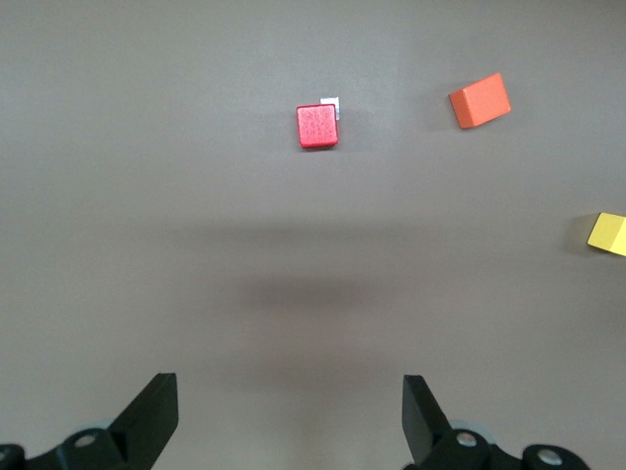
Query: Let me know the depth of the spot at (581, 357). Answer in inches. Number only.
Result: 23.8
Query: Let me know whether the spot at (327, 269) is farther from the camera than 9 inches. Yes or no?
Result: Yes
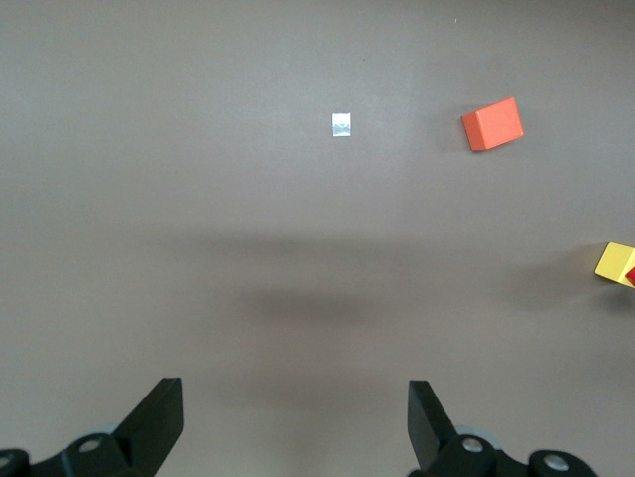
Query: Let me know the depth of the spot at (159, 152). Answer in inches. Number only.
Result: 20.6
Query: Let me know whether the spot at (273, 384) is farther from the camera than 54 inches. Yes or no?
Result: No
